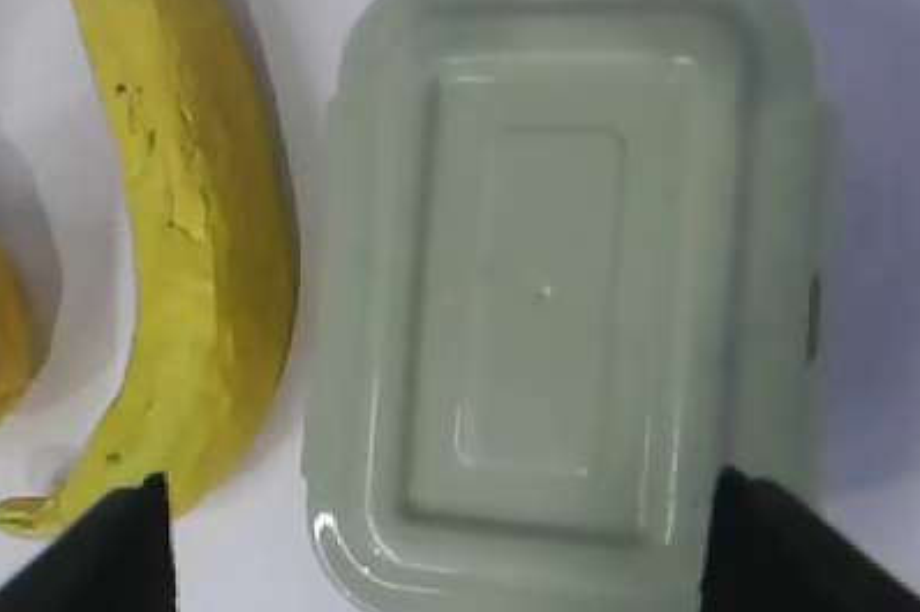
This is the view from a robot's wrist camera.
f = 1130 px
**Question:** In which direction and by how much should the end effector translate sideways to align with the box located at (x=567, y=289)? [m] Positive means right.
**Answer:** 0.029

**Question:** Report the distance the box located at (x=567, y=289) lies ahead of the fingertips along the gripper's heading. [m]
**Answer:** 0.111

